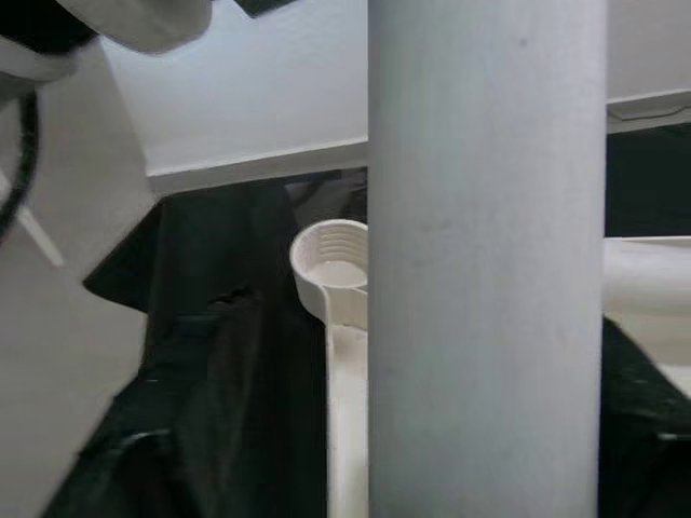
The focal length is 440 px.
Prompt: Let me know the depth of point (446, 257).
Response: about 5.6 cm

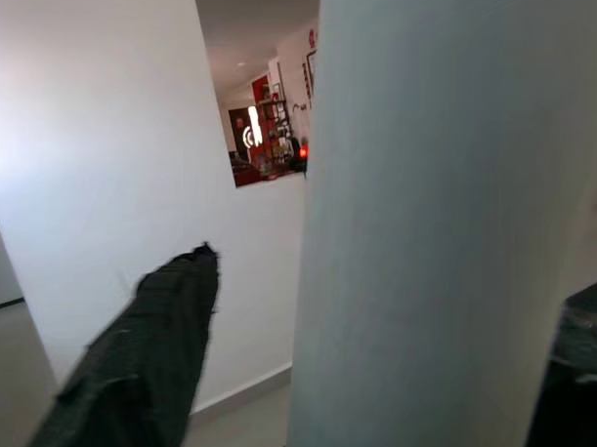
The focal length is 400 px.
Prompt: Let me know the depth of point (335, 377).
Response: about 6.4 cm

